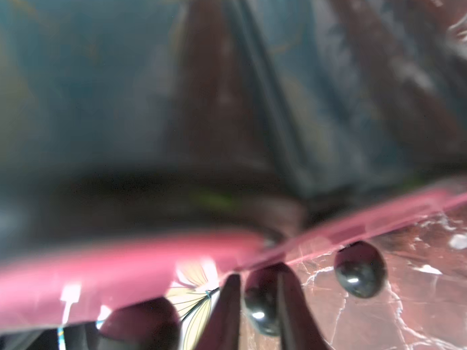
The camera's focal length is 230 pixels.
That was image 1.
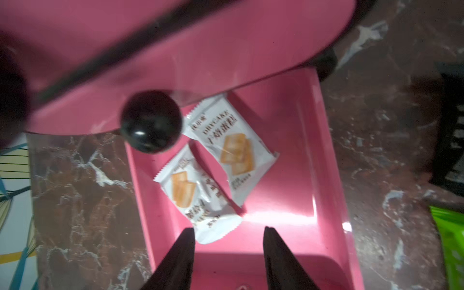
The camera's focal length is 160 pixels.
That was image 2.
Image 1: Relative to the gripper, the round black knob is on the right.
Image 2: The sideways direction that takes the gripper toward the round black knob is left.
